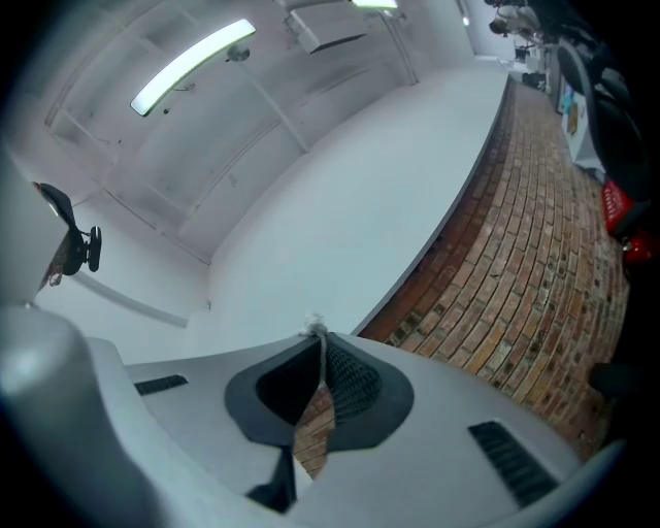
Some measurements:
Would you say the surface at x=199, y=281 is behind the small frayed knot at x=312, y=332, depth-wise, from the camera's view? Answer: yes
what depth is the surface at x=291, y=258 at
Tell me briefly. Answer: Somewhere near 0.86m.
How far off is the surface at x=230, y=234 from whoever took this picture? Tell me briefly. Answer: 1.59m, roughly.
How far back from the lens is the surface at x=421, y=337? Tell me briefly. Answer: Roughly 0.51m.
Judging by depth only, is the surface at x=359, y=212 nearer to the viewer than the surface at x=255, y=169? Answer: yes
